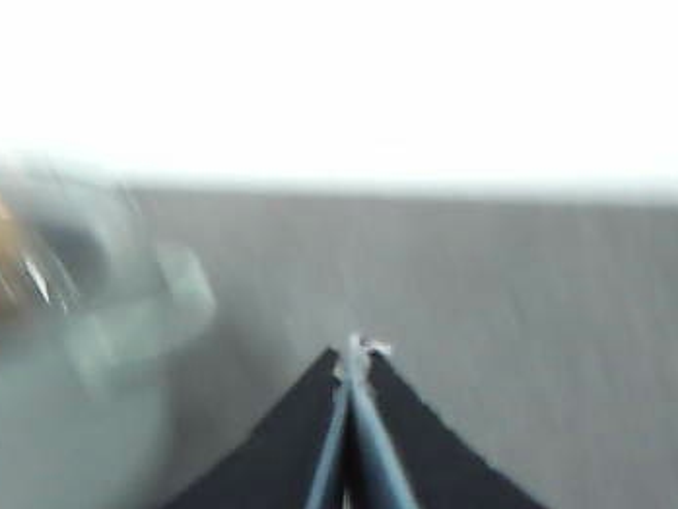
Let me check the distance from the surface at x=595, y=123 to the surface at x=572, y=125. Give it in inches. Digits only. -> 0.7
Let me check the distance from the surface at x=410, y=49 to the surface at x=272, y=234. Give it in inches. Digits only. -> 7.6
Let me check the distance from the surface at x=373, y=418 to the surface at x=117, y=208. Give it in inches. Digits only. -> 12.7
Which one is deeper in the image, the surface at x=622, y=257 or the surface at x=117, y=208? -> surface at x=622, y=257
